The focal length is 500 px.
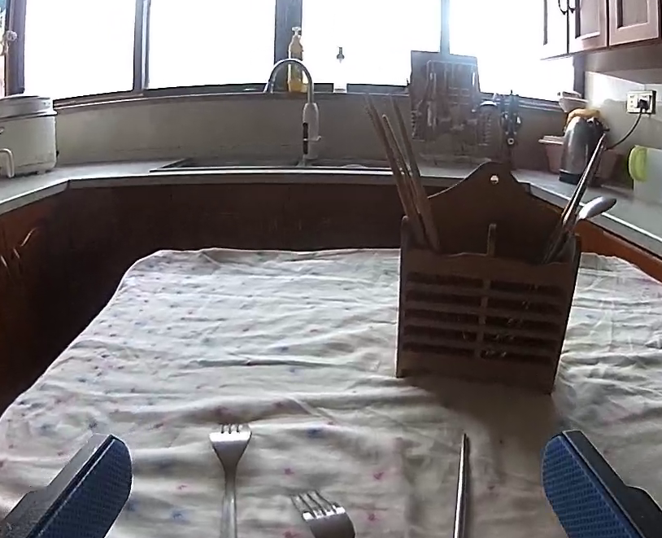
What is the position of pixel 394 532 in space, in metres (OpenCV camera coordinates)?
(0.036, 0.148, 0.254)

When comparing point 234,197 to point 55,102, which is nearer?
point 234,197

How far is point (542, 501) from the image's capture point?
27.2cm

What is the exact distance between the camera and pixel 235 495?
281mm

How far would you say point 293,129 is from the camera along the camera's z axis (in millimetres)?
1927

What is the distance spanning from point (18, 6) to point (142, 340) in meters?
2.34

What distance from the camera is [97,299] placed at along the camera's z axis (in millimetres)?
1520

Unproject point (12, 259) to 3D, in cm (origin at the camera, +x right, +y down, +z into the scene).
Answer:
(-84.4, -3.5, 114.2)

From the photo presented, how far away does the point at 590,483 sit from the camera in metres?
0.08

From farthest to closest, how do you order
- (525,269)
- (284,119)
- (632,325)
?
(284,119) → (632,325) → (525,269)

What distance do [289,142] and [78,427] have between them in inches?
67.81

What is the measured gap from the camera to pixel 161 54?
203.2 cm

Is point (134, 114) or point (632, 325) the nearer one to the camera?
point (632, 325)

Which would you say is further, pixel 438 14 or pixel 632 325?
pixel 438 14

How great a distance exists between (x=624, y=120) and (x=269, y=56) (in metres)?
1.50

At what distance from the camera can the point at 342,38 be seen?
199.9 centimetres

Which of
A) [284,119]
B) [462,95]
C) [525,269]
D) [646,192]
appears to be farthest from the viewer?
[284,119]

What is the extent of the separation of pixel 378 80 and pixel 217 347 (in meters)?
1.82

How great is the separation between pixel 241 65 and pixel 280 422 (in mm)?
1998

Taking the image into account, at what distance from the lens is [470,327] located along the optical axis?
0.40 metres

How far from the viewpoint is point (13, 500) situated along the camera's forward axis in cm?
24.7

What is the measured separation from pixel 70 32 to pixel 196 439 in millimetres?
2349

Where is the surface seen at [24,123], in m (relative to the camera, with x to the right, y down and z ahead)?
(-1.114, -0.544, 1.535)
